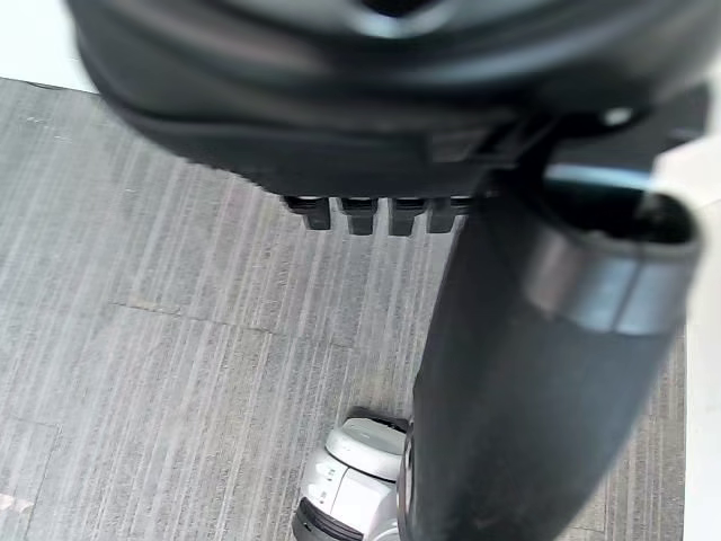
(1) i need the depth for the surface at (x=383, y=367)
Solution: 62.5 cm from the camera.
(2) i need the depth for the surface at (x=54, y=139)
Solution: 64.2 cm from the camera.
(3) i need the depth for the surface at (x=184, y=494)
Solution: 55.3 cm from the camera.
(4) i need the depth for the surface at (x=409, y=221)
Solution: 13.1 cm from the camera.
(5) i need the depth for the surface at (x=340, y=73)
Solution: 4.2 cm from the camera.
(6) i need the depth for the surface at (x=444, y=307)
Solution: 6.5 cm from the camera.
